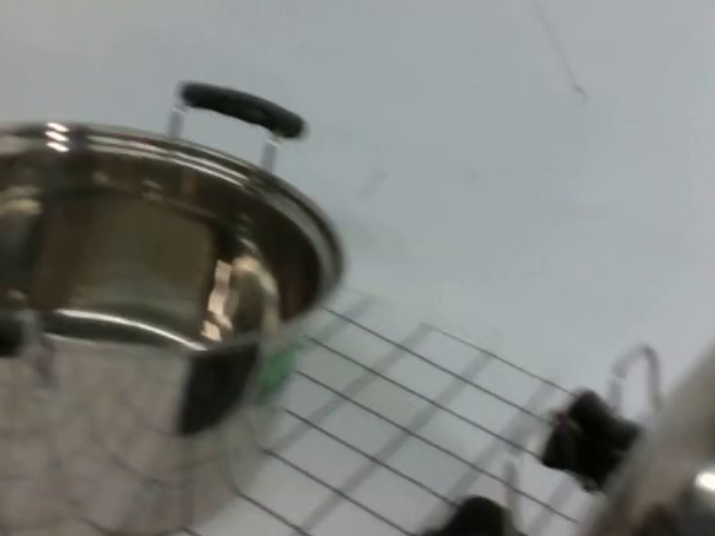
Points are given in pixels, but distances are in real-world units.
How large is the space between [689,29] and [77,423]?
0.377 meters

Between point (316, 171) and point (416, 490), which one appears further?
point (316, 171)

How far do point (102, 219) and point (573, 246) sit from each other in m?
0.286

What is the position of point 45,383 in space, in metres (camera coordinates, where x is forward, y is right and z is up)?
(0.399, -0.124, -0.046)

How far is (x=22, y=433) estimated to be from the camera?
0.417 m

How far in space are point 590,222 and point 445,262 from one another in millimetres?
105

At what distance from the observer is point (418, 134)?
2.159 ft

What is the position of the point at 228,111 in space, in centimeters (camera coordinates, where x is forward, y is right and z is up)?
(59.3, -7.6, 9.2)

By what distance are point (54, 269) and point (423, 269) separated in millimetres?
250

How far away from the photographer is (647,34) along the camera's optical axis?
0.567 m

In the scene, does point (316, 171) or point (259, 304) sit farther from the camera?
point (316, 171)

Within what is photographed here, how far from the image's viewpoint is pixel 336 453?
22.80 inches

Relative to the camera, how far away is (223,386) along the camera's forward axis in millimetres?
431

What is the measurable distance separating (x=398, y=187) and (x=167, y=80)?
195 millimetres

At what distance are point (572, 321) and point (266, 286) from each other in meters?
0.219

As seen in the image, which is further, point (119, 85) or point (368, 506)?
point (119, 85)

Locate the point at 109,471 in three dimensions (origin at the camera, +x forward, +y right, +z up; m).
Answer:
(0.437, -0.108, -0.089)

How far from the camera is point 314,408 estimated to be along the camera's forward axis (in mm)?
607

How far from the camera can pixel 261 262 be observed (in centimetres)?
55.5

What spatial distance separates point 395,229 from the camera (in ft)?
2.276

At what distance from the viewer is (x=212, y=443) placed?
0.462 m
